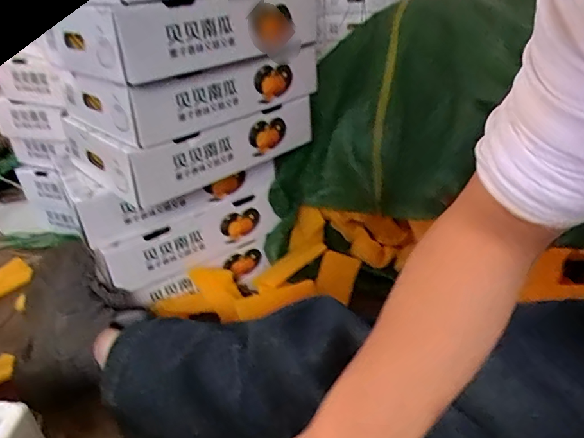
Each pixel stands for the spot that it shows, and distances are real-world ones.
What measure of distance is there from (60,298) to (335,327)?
1.481ft

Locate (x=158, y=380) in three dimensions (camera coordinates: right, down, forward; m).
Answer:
(-0.168, 0.203, 0.554)

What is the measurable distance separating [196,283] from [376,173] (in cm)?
38.9

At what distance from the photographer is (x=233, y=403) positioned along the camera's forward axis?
49.0 centimetres

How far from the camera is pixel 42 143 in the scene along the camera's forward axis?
102.1 cm

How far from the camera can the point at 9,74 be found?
0.92m

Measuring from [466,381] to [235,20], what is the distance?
53.5cm

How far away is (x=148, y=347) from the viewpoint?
0.59 meters

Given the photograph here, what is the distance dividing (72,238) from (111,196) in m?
0.48

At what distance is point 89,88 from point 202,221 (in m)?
0.27

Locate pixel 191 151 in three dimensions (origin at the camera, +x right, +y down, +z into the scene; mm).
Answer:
(-146, -98, 640)

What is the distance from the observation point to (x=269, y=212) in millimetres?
822

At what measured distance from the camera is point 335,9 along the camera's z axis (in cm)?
137.5

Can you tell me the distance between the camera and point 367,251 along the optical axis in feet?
2.76

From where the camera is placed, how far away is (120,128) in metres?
0.60

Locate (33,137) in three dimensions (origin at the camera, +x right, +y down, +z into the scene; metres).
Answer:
(-0.602, -0.191, 1.025)

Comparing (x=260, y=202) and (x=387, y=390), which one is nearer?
(x=387, y=390)

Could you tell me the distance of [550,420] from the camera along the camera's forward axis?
0.32 meters

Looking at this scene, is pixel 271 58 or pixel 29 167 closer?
pixel 271 58

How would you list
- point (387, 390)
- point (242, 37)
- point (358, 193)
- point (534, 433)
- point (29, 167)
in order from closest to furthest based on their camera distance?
point (387, 390) < point (534, 433) < point (242, 37) < point (358, 193) < point (29, 167)

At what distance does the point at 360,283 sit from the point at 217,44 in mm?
449

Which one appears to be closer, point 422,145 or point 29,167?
point 422,145

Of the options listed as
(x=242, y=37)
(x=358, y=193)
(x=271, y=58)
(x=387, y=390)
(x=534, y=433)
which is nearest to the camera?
(x=387, y=390)
